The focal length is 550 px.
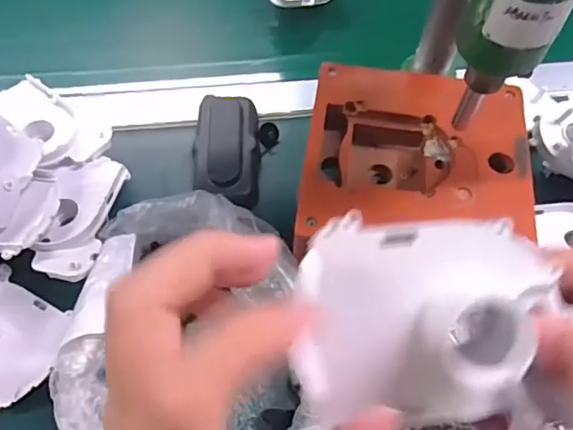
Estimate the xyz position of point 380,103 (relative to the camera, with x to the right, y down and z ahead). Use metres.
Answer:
(0.068, -0.081, 0.397)

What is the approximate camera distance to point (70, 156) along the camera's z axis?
1.336 feet

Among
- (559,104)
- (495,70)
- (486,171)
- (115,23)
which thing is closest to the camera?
(495,70)

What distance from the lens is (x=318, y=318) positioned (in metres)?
0.183

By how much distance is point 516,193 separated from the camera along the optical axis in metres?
0.354

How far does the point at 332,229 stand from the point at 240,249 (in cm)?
3.8

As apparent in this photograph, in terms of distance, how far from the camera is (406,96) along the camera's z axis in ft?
1.336

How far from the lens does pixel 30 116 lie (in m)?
0.419

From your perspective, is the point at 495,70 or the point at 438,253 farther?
the point at 495,70

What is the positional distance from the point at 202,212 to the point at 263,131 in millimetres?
116

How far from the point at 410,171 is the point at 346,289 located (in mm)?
237

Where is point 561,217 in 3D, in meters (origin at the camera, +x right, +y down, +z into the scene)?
(0.205, 0.002, 0.412)

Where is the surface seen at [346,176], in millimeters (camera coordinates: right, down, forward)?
(42, -27, 389)

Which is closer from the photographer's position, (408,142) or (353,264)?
(353,264)

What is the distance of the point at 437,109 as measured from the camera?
1.295 ft

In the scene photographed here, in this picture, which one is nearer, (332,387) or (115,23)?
(332,387)

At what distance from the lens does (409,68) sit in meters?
0.445

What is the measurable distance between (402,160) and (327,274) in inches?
9.59

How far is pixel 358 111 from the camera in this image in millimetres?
392

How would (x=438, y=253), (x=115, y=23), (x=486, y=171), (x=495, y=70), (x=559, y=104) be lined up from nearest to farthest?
(x=438, y=253)
(x=495, y=70)
(x=486, y=171)
(x=559, y=104)
(x=115, y=23)

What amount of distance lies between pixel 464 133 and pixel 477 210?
6.2 centimetres

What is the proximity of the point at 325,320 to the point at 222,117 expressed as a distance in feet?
0.934

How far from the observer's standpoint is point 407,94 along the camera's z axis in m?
0.408
